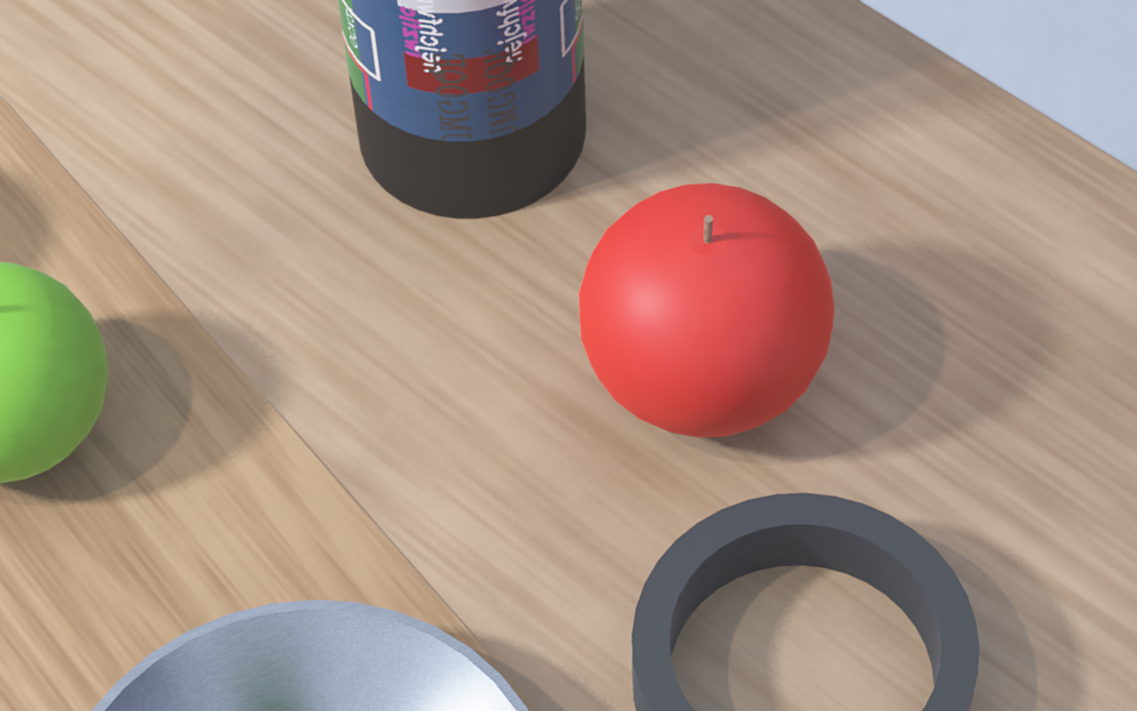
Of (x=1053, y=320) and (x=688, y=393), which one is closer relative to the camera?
(x=688, y=393)

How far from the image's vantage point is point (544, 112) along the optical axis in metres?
0.82

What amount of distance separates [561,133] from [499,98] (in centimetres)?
4.1

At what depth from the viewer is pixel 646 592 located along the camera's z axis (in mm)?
748

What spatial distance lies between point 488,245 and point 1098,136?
1.23 m

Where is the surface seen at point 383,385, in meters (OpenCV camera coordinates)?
(-0.058, 0.009, 0.819)

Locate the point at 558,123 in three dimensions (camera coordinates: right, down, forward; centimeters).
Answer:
(-0.3, -7.3, 83.7)

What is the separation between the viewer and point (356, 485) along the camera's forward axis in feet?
2.62

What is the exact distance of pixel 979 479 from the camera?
794 millimetres

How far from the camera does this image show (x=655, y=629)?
29.17 inches

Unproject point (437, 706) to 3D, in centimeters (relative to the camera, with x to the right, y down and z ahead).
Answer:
(-3.7, 9.8, 74.0)

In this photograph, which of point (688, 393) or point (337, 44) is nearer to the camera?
point (688, 393)

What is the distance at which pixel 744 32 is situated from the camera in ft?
2.94

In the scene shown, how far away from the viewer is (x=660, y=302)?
754mm

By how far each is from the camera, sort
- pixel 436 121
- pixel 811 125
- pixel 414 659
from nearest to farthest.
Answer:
pixel 414 659, pixel 436 121, pixel 811 125

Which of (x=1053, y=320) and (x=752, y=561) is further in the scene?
(x=1053, y=320)

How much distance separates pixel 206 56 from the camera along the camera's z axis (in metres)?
0.90

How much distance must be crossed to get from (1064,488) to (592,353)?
148mm

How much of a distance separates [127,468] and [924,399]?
9.64 inches

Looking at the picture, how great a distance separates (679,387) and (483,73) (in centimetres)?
11.6

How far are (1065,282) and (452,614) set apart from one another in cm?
22.4

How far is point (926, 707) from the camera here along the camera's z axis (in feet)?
2.38

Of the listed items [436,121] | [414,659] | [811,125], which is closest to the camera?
[414,659]
